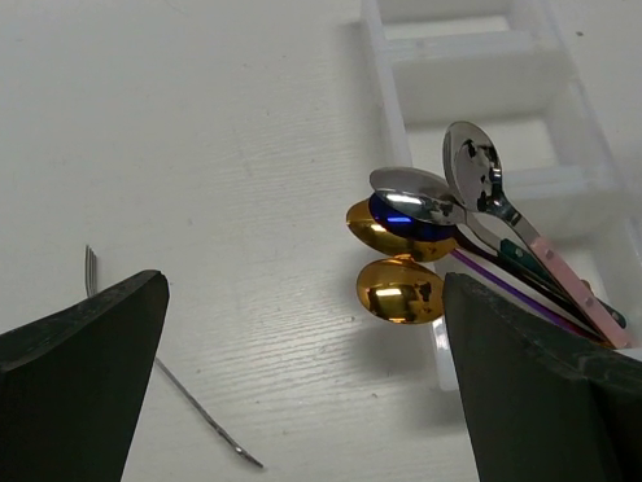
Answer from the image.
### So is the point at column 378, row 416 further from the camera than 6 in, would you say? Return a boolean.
true

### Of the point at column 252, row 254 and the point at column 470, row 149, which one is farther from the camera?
point at column 252, row 254

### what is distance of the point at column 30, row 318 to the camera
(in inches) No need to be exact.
15

